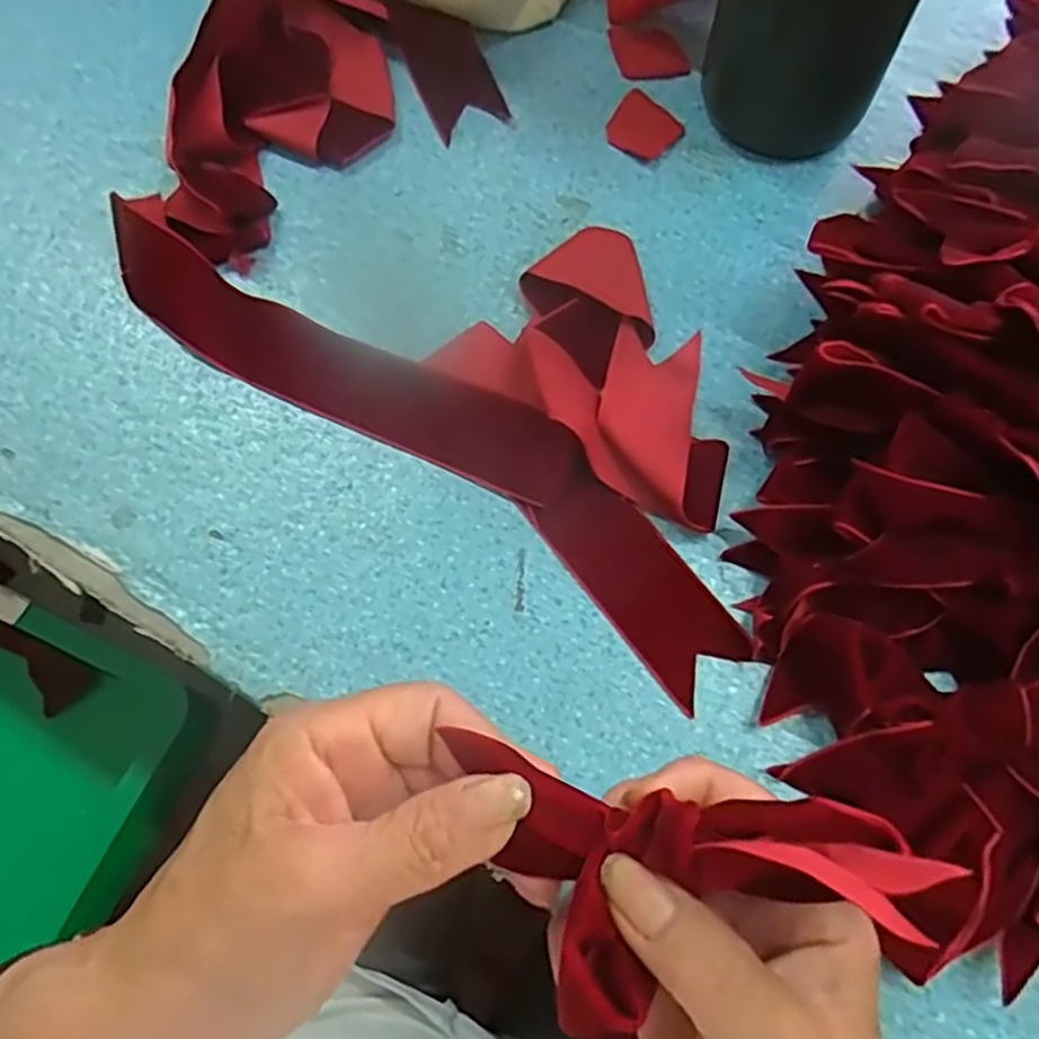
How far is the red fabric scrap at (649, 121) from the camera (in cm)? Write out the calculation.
Endpoints: (616, 106), (671, 148)
True size ≈ 3.4 cm
Apparent size = √((671 − 616)² + (148 − 106)²) = 69 px
Focal length ≈ 780 px
Distance from the camera = focal length × true size ÷ apparent size = 780 × 3.4 ÷ 69 = 38.4 cm
